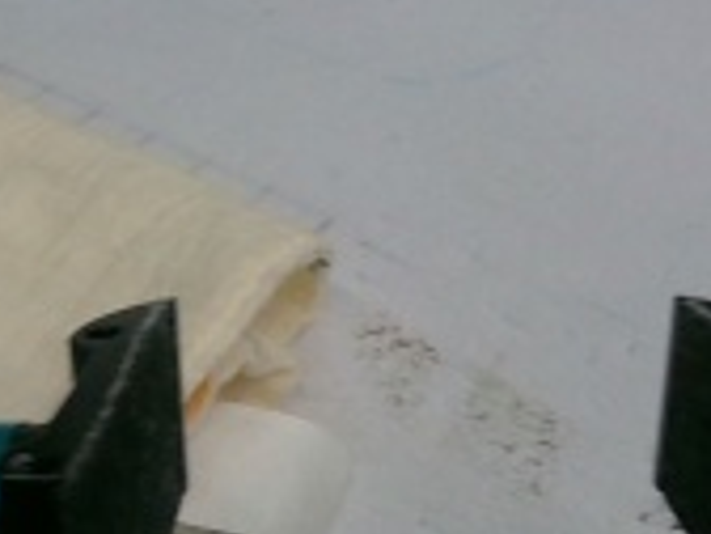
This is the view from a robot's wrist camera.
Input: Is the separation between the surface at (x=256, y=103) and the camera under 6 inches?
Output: nope
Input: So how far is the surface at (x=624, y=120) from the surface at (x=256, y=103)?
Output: approximately 4.1 inches
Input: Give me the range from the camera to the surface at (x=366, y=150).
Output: approximately 9.7 inches
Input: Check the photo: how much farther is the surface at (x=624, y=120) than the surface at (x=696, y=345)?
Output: approximately 6.5 inches
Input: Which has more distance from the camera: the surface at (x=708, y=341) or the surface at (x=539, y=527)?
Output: the surface at (x=539, y=527)
